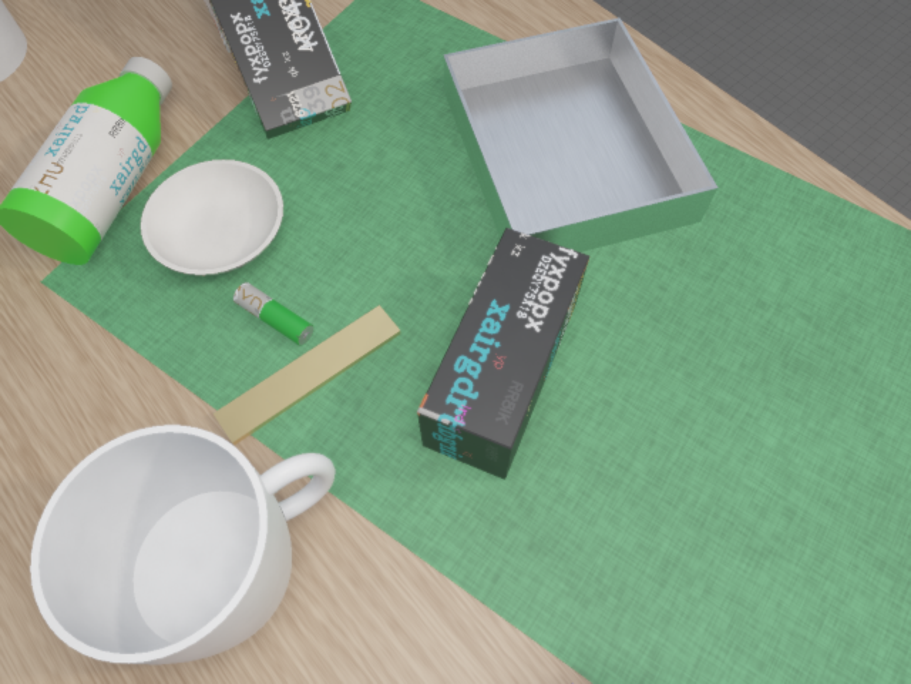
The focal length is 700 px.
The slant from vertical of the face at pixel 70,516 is 1°.
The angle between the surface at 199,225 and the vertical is 90°.
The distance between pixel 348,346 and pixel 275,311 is 5cm.
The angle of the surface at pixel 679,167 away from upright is 1°.
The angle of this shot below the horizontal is 63°.
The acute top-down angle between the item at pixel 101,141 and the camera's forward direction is 17°.
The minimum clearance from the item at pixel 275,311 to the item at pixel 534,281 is 9cm.
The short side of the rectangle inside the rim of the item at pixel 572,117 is 12cm.
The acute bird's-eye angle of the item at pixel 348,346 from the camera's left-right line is 38°.
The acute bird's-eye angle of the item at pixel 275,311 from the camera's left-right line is 35°.
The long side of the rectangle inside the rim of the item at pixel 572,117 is 15cm.
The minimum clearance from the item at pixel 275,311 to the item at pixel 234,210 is 1cm.
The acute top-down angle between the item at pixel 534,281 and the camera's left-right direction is 67°.
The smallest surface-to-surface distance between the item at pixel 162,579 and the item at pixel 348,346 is 2cm.
